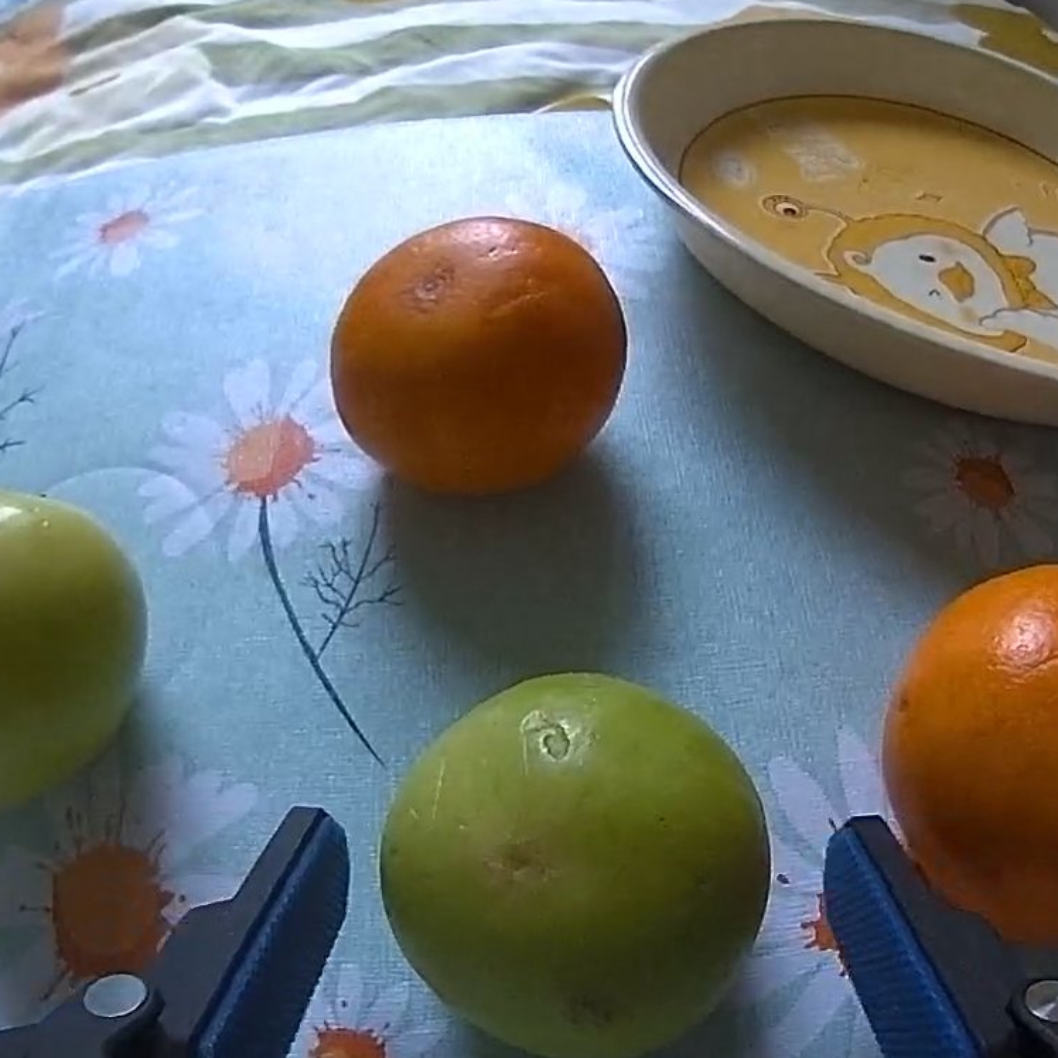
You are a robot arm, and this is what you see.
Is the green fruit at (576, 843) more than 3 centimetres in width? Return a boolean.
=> true
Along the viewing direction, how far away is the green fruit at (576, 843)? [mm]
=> around 92 millimetres
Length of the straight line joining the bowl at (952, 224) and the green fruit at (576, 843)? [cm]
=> around 22.3 centimetres
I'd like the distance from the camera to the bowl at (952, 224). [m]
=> around 0.228 metres
